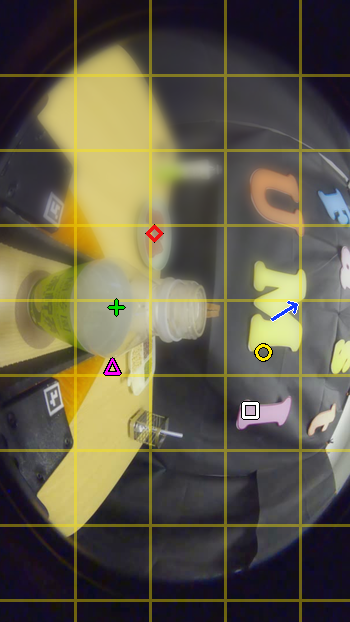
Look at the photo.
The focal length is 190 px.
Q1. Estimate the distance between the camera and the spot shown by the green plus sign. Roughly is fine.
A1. Looks like 10 cm.

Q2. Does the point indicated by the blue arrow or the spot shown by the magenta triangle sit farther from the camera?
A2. I think the point indicated by the blue arrow.

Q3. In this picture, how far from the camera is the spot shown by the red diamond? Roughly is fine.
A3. That's 49 cm.

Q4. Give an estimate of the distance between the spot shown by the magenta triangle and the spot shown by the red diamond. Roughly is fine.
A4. Roughly 37 cm.

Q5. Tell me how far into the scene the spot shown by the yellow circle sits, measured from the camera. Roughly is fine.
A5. About 63 cm from the camera.

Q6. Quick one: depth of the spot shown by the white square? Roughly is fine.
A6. Its depth is about 65 cm.

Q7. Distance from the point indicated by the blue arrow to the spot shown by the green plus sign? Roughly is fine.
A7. It comes to 77 cm.

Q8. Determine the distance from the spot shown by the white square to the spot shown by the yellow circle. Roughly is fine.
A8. It comes to 27 cm.

